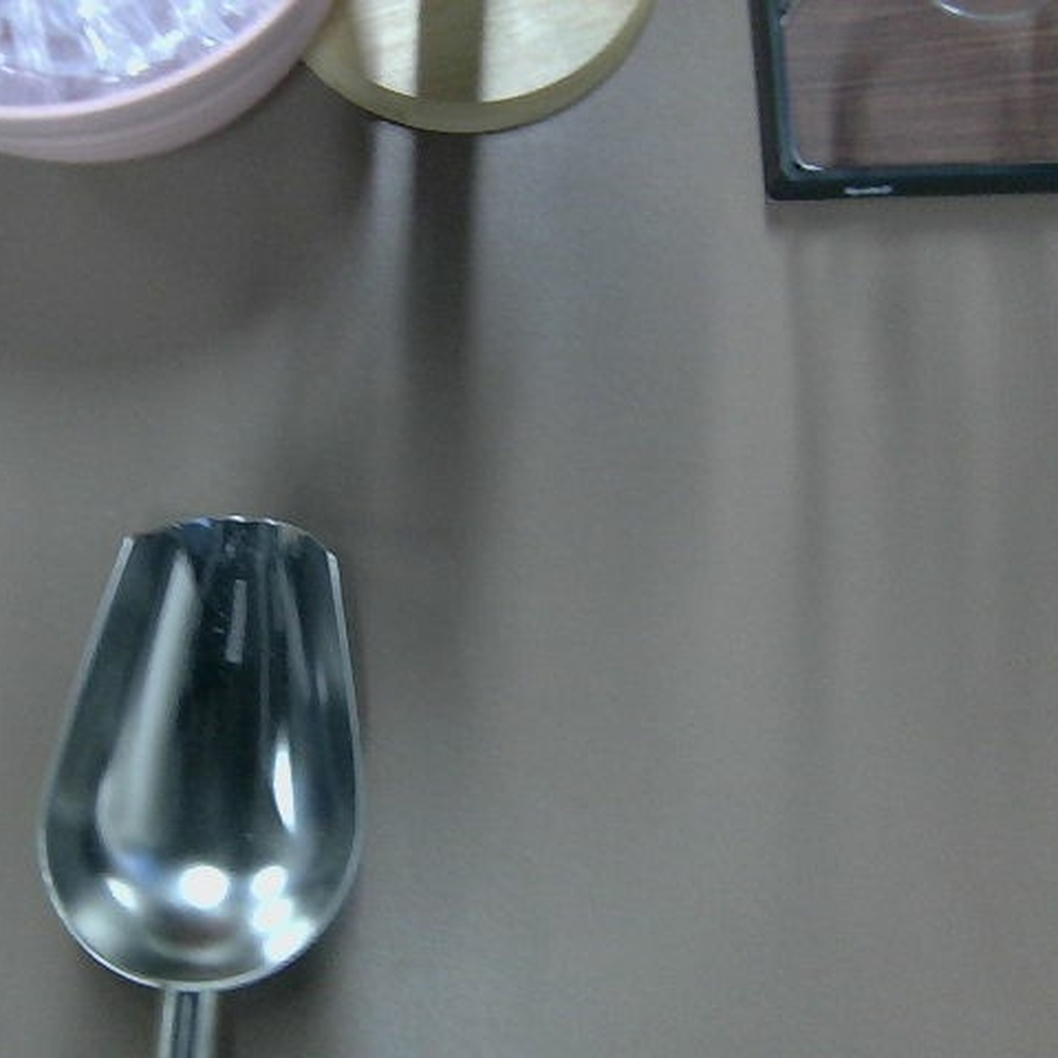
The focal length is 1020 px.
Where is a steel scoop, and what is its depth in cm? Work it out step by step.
Position in the image: (199, 821)
Opposite edges: (47, 787), (358, 787)
Size in pixels = 358 - 47 = 311 px
True size ≈ 9.5 cm
Distance = focal length × true size / size in pixels = 1020 × 9.5 / 311 = 31.2 cm
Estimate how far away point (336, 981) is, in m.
0.341
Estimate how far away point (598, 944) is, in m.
0.343
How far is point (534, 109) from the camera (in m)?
0.374
